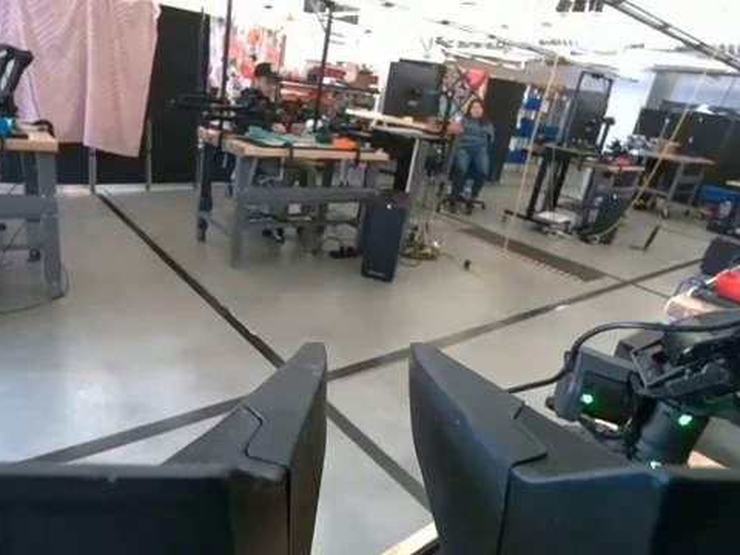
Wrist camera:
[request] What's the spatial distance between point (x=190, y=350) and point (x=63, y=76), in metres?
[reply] 2.61 m
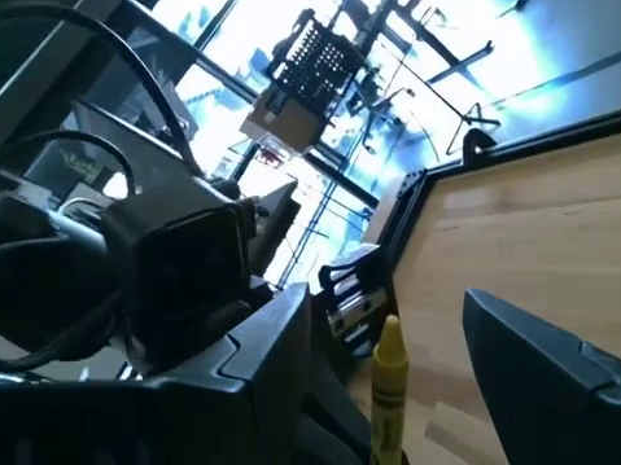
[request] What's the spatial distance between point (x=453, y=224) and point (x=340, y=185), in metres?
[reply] 2.44 m
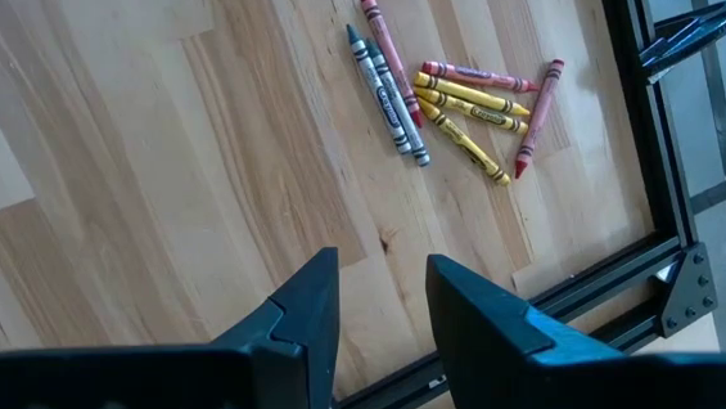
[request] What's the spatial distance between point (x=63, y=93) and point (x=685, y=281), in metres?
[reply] 0.46 m
